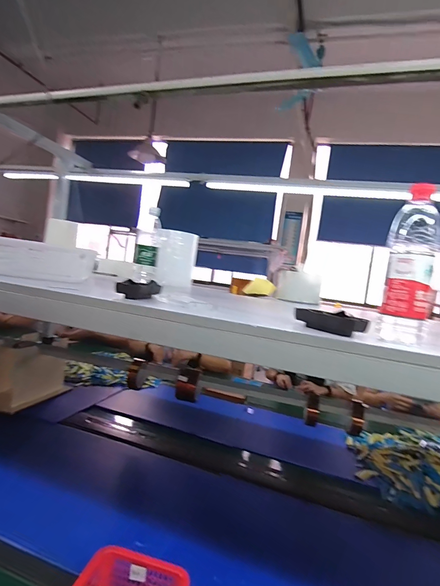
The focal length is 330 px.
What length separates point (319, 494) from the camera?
0.886m

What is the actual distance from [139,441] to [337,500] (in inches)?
22.76

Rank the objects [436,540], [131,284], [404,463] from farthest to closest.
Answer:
[404,463] > [436,540] > [131,284]

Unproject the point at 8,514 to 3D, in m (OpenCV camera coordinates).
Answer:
(-0.497, 0.521, 0.781)

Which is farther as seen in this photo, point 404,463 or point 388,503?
point 404,463

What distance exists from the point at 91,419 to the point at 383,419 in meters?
1.145

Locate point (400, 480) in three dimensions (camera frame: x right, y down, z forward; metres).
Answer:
(0.511, 0.530, 0.938)

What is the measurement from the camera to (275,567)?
0.663 m

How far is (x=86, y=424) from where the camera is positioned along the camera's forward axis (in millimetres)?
1014

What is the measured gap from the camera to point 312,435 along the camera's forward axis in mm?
1206

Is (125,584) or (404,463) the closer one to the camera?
(125,584)

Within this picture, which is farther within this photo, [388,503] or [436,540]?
[388,503]

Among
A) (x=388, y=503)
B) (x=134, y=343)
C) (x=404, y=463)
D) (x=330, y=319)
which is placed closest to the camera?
(x=330, y=319)

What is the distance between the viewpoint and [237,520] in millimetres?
776

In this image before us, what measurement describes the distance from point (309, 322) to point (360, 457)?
0.804 m

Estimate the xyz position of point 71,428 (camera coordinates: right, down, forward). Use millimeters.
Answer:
(-448, 407, 1001)

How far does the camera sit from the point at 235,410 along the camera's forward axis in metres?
1.320

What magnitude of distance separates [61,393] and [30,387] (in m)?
0.116

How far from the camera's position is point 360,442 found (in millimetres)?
1130

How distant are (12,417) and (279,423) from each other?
0.894m

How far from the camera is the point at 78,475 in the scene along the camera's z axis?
888mm

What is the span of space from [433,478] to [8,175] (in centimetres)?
223.4

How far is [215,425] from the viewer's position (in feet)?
4.283
